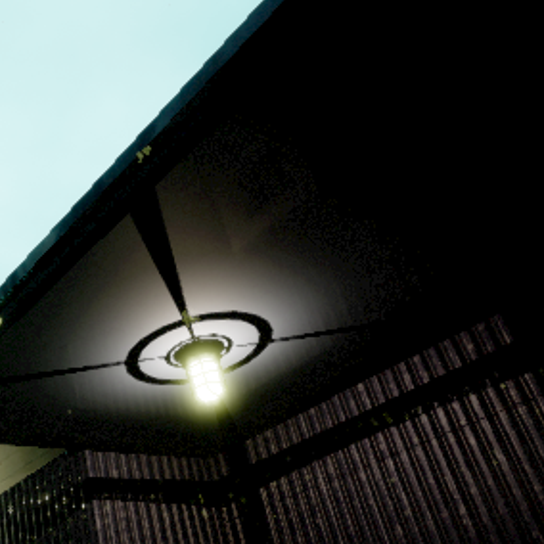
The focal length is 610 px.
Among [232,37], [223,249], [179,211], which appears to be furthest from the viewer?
[232,37]

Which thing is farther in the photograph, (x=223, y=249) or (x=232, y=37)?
(x=232, y=37)

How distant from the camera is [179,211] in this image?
3.47 metres

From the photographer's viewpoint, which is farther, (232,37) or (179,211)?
(232,37)

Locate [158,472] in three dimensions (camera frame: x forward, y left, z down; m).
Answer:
(6.90, 1.34, 2.36)

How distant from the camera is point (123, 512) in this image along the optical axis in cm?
618

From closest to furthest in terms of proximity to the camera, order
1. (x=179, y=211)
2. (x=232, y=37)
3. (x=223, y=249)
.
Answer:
(x=179, y=211), (x=223, y=249), (x=232, y=37)

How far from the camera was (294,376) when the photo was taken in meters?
6.07

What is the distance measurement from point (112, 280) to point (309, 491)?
405 cm

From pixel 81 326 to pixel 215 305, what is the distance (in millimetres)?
982

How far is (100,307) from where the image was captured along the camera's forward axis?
4.02 metres

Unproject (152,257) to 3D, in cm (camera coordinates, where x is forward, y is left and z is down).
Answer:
(374, 75, -8)

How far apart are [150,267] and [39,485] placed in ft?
13.8

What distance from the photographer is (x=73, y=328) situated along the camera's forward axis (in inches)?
163

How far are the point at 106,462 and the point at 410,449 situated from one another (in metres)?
3.16

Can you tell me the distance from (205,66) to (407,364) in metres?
3.58

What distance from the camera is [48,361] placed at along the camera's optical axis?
173 inches

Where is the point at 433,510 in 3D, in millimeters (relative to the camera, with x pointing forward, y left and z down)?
(5949, -1482, 2264)

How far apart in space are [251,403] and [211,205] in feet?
11.0

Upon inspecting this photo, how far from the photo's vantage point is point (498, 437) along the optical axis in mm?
5822

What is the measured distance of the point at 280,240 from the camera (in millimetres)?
4031

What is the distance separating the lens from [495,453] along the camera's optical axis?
19.0 ft
